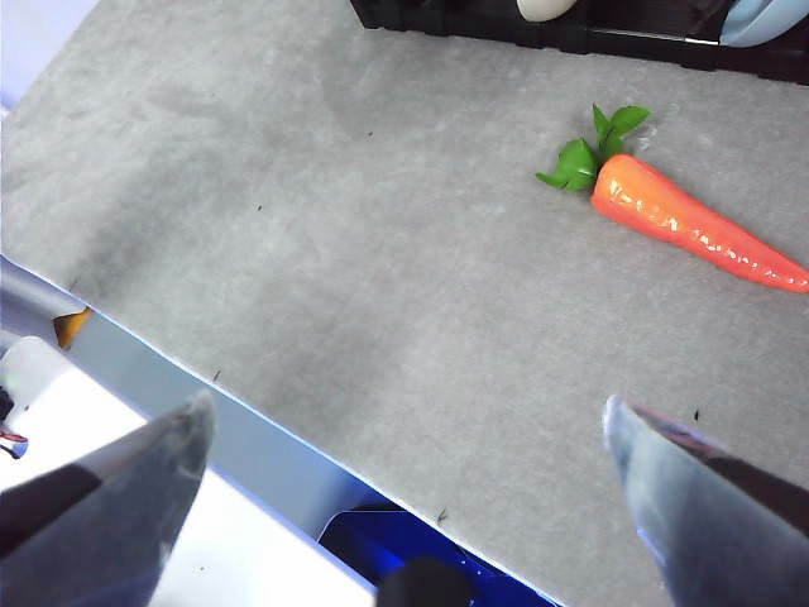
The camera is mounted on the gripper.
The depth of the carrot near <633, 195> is 36 cm.
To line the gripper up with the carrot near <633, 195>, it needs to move 14 cm to the right.
